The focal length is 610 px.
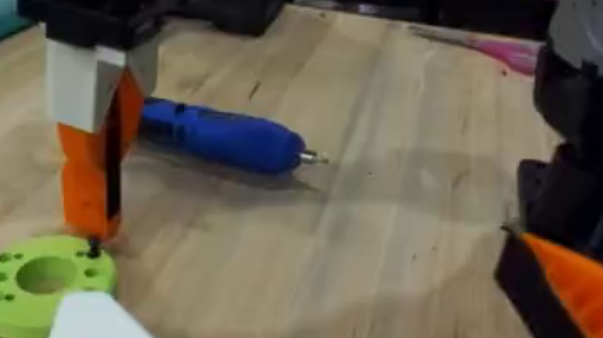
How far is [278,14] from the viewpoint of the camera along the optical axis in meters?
0.909

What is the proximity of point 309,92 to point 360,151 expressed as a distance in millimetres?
136

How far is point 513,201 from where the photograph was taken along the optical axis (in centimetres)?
53.7

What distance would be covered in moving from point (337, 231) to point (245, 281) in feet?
0.310

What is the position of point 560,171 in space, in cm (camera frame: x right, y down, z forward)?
(17.4, 0.3, 44.5)

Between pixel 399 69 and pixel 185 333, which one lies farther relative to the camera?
pixel 399 69

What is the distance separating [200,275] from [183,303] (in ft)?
0.100

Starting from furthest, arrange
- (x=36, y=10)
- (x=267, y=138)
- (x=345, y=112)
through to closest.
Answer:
(x=345, y=112) > (x=267, y=138) > (x=36, y=10)

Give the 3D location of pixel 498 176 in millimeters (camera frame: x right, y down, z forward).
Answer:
(172, 8, 570)

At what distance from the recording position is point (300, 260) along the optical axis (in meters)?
0.440

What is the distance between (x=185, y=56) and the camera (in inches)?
29.85

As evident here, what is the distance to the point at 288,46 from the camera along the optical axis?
81.4 cm

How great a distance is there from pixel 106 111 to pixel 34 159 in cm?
19.7

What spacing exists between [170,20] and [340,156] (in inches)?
16.76

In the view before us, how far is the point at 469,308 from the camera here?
417 millimetres

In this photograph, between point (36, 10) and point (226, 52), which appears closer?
point (36, 10)

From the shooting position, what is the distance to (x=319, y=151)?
580 mm

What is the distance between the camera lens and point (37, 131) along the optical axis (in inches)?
22.26

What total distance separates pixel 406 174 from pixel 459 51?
34.4cm

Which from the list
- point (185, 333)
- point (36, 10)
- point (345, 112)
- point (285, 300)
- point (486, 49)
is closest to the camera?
point (36, 10)

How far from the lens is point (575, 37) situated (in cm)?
39.9

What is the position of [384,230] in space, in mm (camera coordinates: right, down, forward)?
(63, 48, 484)

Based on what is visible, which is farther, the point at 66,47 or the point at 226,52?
the point at 226,52
